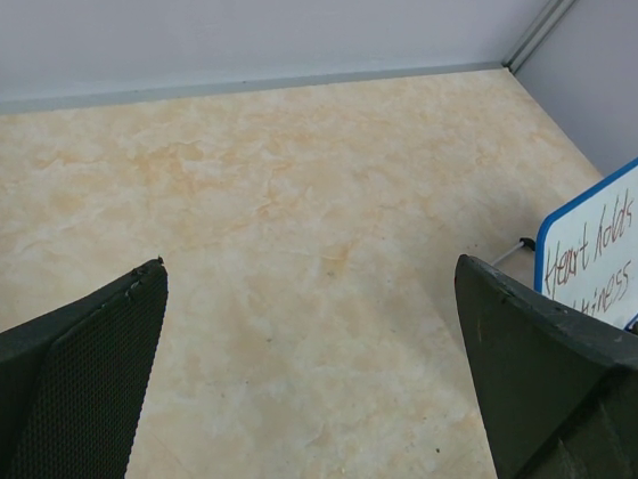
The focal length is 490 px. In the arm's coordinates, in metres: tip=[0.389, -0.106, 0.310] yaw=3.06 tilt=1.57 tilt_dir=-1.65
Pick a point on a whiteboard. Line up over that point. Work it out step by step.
Whiteboard: at (599, 236)
Where the gripper would land: (190, 473)
Offset right in the image ≈ 0.333 m
Offset up in the image ≈ 0.193 m
Image right, in the arm's axes = (cos(yaw), sin(yaw)) = (cos(3.06), sin(3.06)) = (-0.997, 0.082)
Image up, in the arm's axes = (-sin(yaw), cos(yaw)) = (-0.082, -0.997)
Move = offset right · image right + offset up · image up = 0.333 · (-0.997, 0.082) + 0.193 · (-0.082, -0.997) = (-0.348, -0.165) m
Goal = tip + move = (0.389, -0.106) + (-0.348, -0.165) = (0.041, -0.271) m
Distance to move = √((-0.348)² + (-0.165)²) = 0.385 m
Lined up before the move (within 0.02 m)? 0.385 ≥ 0.02, so no
